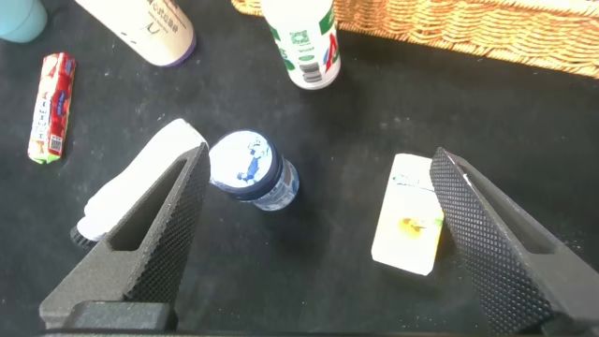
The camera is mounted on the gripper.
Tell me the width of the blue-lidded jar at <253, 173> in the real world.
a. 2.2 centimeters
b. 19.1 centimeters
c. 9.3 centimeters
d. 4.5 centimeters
d

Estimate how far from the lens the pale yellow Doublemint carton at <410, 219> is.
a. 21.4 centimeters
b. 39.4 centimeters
a

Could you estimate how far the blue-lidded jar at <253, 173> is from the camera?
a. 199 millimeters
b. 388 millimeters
a

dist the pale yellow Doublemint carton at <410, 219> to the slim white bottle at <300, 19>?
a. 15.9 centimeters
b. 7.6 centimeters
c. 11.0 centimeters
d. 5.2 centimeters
a

